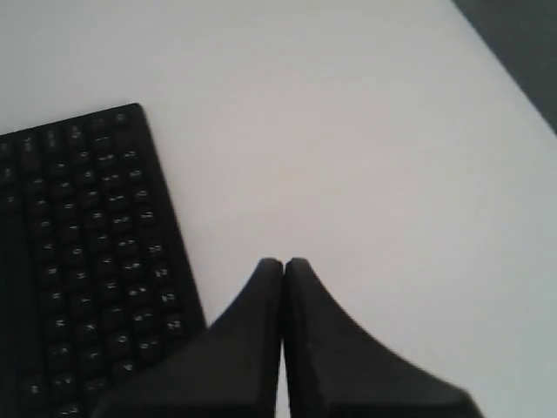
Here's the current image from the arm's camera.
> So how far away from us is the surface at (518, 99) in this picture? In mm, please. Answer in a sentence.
The surface at (518, 99) is at a depth of 458 mm.
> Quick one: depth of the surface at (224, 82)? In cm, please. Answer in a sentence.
The estimated depth of the surface at (224, 82) from the camera is 42 cm.
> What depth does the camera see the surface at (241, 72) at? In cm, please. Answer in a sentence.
Measured from the camera, the surface at (241, 72) is 43 cm away.
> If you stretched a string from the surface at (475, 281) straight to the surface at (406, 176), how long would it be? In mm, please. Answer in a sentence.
The estimated distance from the surface at (406, 176) to the surface at (475, 281) is 109 mm.
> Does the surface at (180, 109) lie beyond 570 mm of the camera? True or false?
false
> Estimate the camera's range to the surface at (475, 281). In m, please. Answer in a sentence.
The range from the camera to the surface at (475, 281) is 0.37 m.
